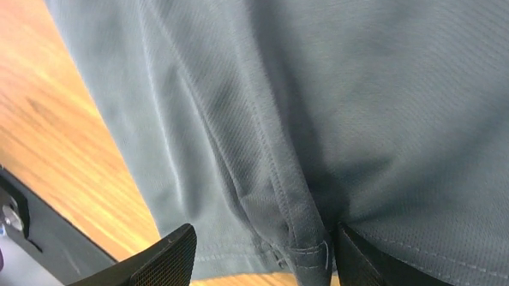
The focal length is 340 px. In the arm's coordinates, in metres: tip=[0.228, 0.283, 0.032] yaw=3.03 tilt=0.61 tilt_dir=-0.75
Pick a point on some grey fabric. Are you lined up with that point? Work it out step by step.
Grey fabric: at (275, 110)
Going straight down, the gripper lands at: (273, 219)
Error right in the picture ≈ 0.000 m
Error up in the picture ≈ 0.051 m
Picture right, in the arm's axes = (cos(yaw), sin(yaw)) = (cos(3.03), sin(3.03)) = (-0.994, 0.111)
Picture up, in the arm's axes = (-sin(yaw), cos(yaw)) = (-0.111, -0.994)
Move = error right × picture right + error up × picture up = 0.000 × (-0.994, 0.111) + 0.051 × (-0.111, -0.994) = (-0.006, -0.051) m
New position = tip + move = (0.228, 0.283) + (-0.006, -0.051) = (0.222, 0.232) m
Distance to move = √((-0.006)² + (-0.051)²) = 0.051 m
Lined up (within 0.02 m)? 0.051 ≥ 0.02, so no
